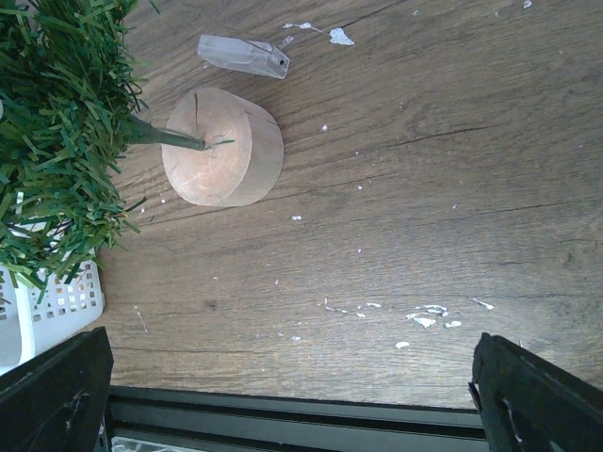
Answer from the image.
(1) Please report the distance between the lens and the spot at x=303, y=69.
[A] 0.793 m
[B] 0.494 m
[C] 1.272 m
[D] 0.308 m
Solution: D
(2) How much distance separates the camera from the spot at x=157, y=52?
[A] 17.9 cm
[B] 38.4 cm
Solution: B
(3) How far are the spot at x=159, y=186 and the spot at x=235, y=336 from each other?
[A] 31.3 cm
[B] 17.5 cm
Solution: B
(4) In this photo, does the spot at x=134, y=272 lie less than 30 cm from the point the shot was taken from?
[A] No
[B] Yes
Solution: A
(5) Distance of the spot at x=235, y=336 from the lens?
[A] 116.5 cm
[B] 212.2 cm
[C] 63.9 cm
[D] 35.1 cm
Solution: D
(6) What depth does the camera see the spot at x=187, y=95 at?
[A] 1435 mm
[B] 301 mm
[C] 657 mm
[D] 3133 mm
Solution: B
